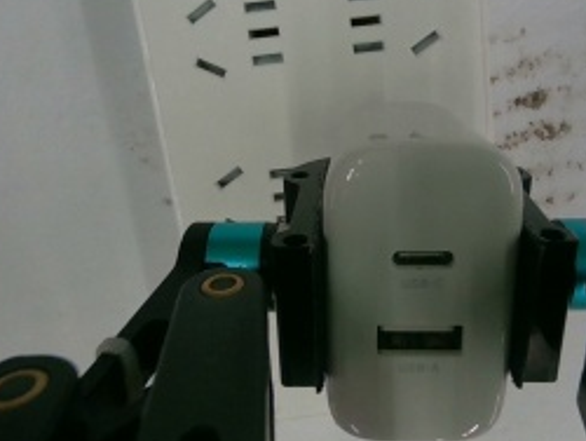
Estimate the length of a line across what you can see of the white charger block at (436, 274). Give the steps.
True size ≈ 2.9 cm
Edges: (329, 274), (512, 274)
Apparent size = 512 - 329 = 183 px
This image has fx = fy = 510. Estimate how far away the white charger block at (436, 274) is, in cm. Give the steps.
Depth = focal length × true size / apparent size = 510 × 2.9 / 183 = 8.1 cm
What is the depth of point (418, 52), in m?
0.13
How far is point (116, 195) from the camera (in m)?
0.16
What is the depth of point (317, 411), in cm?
18.1
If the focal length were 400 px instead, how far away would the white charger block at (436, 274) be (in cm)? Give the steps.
Depth = focal length × true size / apparent size = 400 × 2.9 / 183 = 6.3 cm
